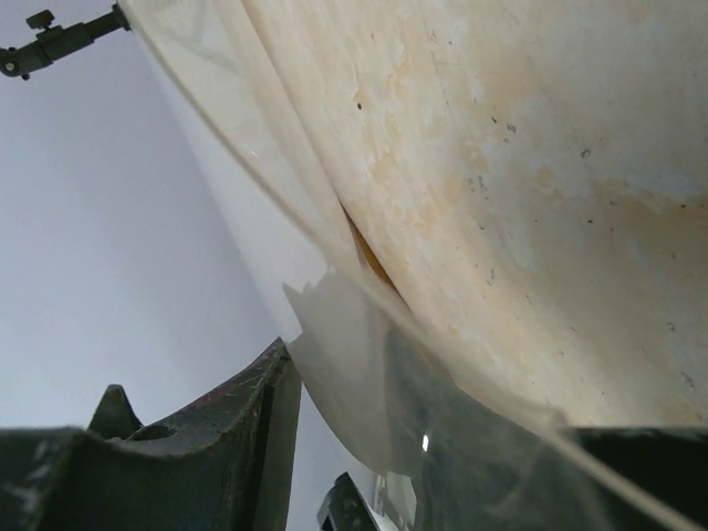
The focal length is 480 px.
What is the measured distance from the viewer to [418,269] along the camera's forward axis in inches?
10.09

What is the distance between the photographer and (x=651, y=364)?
0.320ft

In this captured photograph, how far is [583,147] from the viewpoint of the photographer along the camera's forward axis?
0.277 ft

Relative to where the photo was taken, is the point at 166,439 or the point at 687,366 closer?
the point at 166,439

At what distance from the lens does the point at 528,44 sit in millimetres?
84

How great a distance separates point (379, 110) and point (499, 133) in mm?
83

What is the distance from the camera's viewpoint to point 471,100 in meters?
0.113

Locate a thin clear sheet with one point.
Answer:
[351, 365]

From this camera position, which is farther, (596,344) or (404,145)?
(404,145)

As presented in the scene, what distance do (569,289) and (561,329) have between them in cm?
1.8

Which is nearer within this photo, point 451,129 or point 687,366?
point 687,366

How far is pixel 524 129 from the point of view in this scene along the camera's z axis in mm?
99

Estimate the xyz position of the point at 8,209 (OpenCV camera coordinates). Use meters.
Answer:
(-0.466, -0.075, 0.640)

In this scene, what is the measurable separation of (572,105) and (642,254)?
0.029 m

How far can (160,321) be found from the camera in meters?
0.702

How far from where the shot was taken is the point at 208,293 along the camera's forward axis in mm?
707

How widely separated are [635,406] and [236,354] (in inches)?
26.51

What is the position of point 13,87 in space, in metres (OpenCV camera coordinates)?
(-0.443, -0.231, 0.618)
